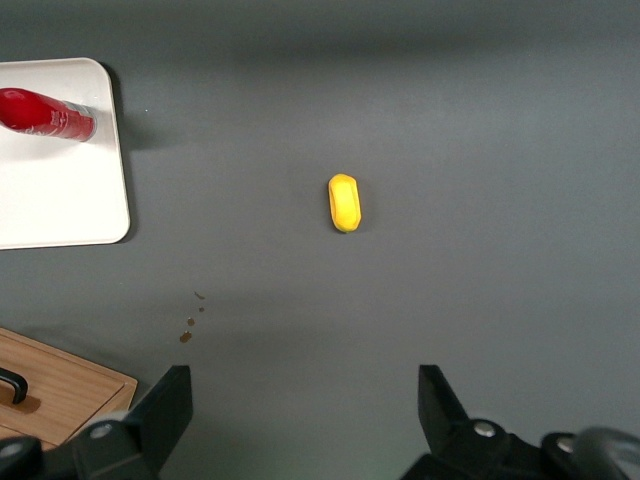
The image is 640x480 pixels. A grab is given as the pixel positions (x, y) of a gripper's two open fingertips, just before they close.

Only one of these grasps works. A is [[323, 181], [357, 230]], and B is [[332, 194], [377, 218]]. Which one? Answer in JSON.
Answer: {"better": "A", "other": "finger_hits_object"}

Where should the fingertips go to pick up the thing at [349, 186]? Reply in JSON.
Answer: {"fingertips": [[324, 204], [364, 200]]}

